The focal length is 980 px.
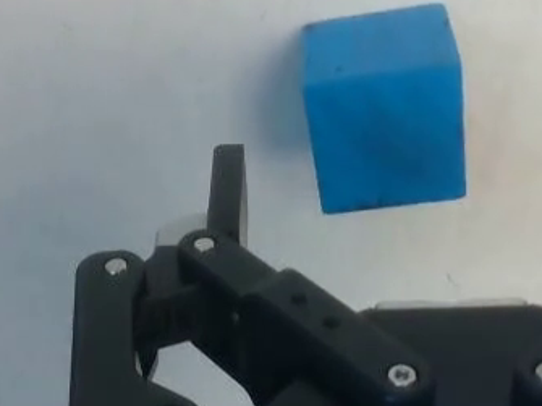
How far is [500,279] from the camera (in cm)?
41.1

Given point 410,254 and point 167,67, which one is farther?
point 410,254

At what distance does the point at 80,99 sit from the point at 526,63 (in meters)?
0.165

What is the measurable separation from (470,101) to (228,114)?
0.090 meters

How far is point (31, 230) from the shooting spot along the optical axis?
1.341 feet

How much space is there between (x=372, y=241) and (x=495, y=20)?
10.2cm

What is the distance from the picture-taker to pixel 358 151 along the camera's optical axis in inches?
12.73

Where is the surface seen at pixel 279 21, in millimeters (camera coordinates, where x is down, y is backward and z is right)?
(-64, -356, 3)

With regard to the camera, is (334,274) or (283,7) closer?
(283,7)

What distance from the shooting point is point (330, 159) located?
326 mm

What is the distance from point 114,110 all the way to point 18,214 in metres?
0.065

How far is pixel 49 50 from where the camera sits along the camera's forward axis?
0.366 metres

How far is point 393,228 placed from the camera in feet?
1.314

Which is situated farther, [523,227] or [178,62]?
[523,227]

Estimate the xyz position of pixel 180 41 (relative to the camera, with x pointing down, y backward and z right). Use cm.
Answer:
(-5.8, -36.2, -3.3)

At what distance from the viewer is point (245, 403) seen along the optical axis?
0.455 metres

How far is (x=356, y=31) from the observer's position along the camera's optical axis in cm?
34.2
